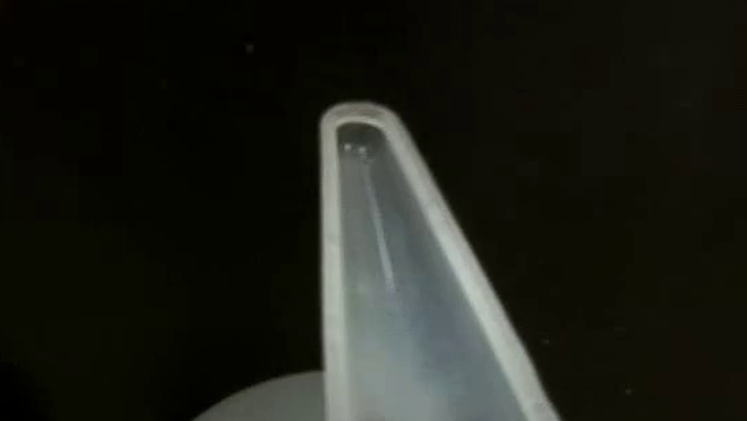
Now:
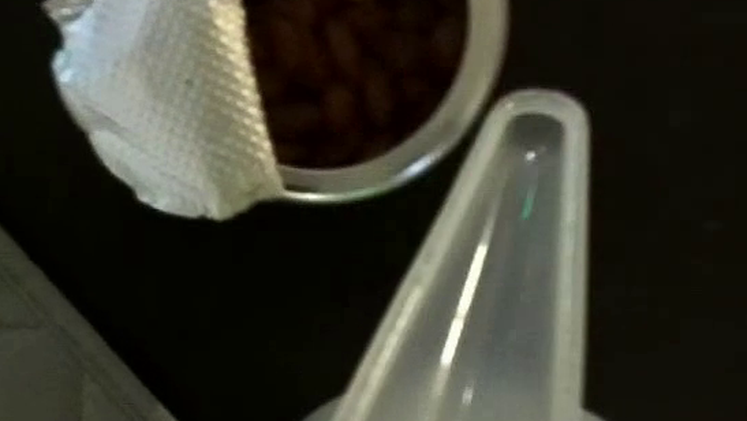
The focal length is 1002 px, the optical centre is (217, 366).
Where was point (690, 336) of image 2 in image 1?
[491, 112]
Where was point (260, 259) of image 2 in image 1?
out of view
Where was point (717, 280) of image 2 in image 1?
[519, 30]
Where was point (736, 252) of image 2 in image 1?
out of view
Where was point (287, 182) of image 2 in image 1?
out of view
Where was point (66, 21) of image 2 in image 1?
out of view
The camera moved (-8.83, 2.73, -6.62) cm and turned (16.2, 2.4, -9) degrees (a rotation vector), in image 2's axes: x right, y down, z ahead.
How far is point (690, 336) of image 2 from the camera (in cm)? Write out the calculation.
Match in image 1: (491, 112)
Lens distortion: small
With the camera's turn undone = (491, 112) rotated by (-16.2, -2.4, 9) degrees = (453, 441)
Shift in x = 453 − 690 = -237 px
Pixels from centre = 453 − 217 = 236 px
Depth = (focal length × move right − pixels from centre × move ahead) / shift = (1002 × (-8.83) − 236 × (-6.62)) / (-237) = (-8847.66 − (-1562.32)) / (-237) = -7285.34 / (-237) = 30.7 cm
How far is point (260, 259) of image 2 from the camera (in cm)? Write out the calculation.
Match in image 1: out of view, so can't triangulate
Depth by eye ≈ 30.4 cm
